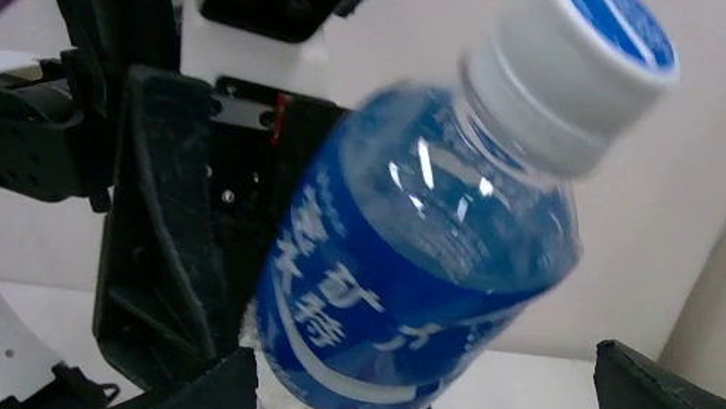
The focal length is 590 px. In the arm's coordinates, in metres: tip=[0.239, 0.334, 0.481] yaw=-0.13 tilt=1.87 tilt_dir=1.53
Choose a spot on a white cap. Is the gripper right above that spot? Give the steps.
White cap: pixel (577, 59)
Spot straight below the gripper: (426, 357)
Gap right in the picture ~ 0.009 m
Gap up in the picture ~ 0.001 m
Picture right, in the arm's axes = (cos(yaw), sin(yaw)) = (cos(-0.13), sin(-0.13)) = (0.992, -0.130)
Picture up, in the arm's axes = (-sin(yaw), cos(yaw)) = (0.130, 0.992)
Move = gap right * picture right + gap up * picture up = 0.009 * (0.992, -0.130) + 0.001 * (0.130, 0.992) = (0.009, 0.000) m
Target = tip + move = (0.239, 0.334) + (0.009, 0.000) = (0.248, 0.334) m
Length of the move = sqrt(0.009**2 + 0.000**2) = 0.009 m
Lined up (within 0.02 m)? 0.009 < 0.02, so yes
